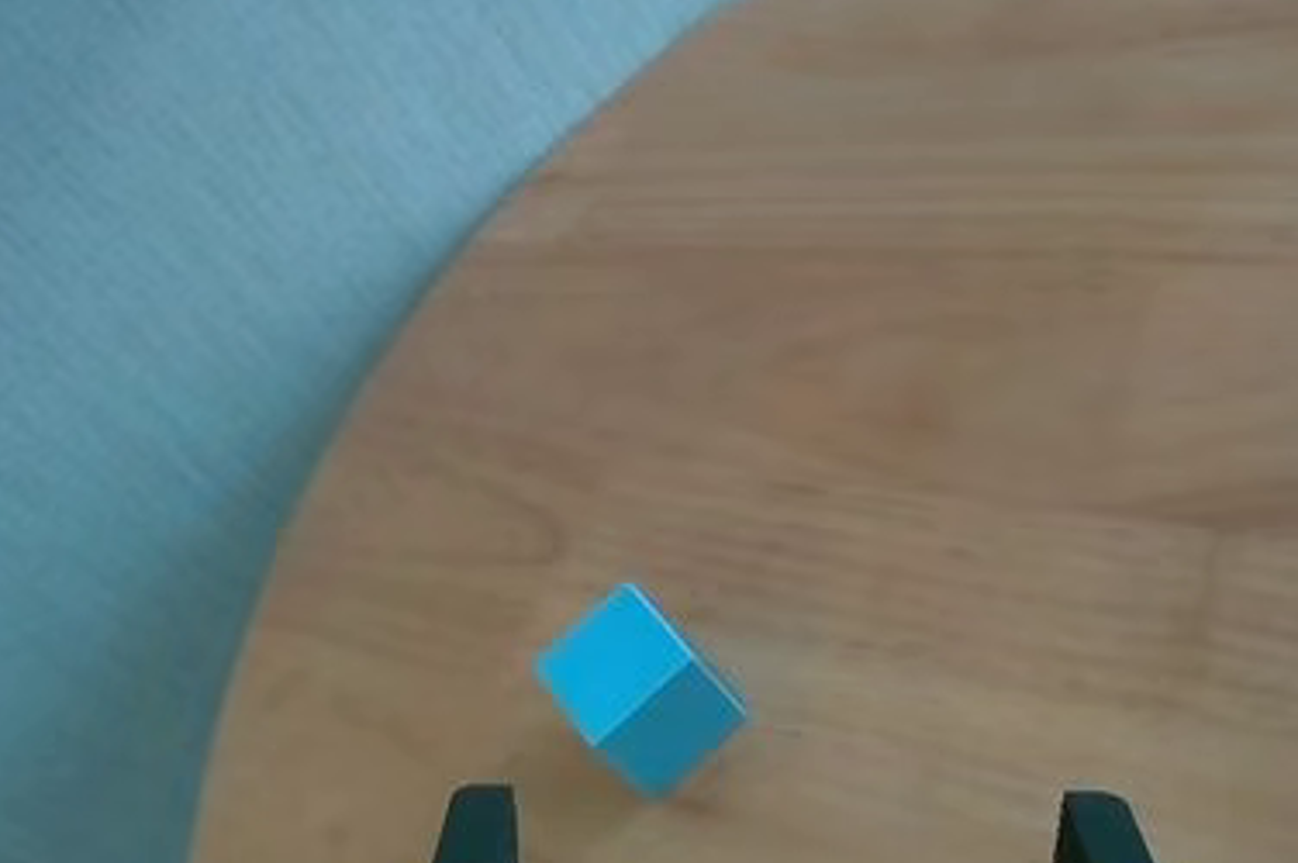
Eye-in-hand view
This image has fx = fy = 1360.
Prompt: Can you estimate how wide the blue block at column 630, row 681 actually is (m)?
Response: 0.041 m

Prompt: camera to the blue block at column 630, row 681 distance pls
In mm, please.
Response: 296 mm

